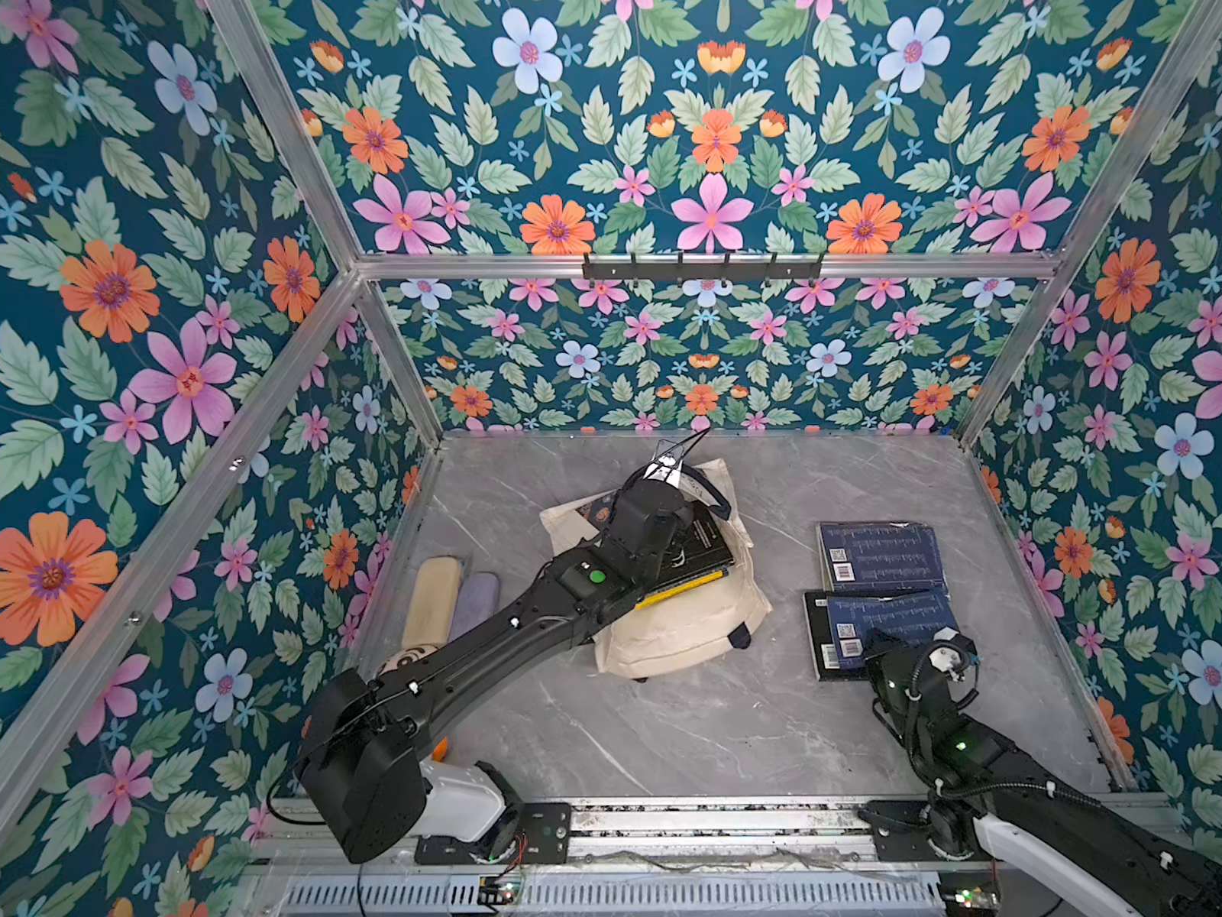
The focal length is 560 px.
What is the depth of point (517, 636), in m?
0.495
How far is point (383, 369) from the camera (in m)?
1.078
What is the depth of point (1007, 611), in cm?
96.5
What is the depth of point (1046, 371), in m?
1.020
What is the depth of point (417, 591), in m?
0.951
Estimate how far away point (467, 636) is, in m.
0.491
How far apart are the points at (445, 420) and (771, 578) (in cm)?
78.4
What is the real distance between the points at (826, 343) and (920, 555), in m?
0.438
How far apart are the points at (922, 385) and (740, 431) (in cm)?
39.0
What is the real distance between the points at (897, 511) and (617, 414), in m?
0.612
